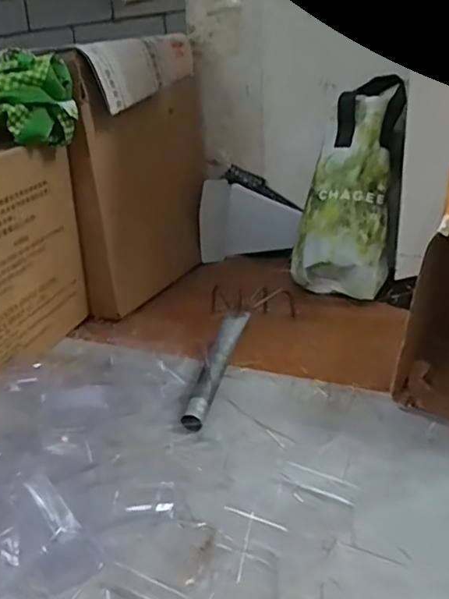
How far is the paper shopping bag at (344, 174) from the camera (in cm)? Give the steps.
Edges: (384, 74), (350, 298)
True size ≈ 33.6 cm
Apparent size = √((384 - 350)² + (298 - 74)²) = 227 px
Focal length ≈ 580 px
Depth = focal length · true size / apparent size = 580 · 33.6 / 227 = 85.9 cm
